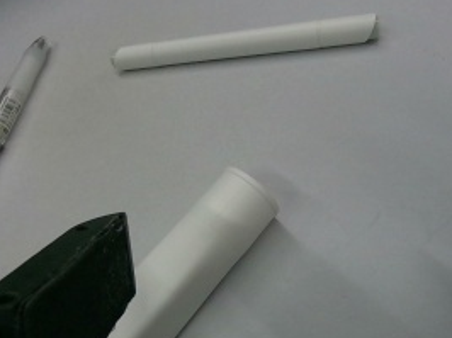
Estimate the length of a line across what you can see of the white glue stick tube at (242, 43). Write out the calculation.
True size ≈ 14.1 cm
Endpoints: (112, 60), (375, 27)
Apparent size = √((375 - 112)² + (60 - 27)²) = 265 px
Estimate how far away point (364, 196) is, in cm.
13.6
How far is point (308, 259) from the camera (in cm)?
12.8
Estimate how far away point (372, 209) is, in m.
0.132
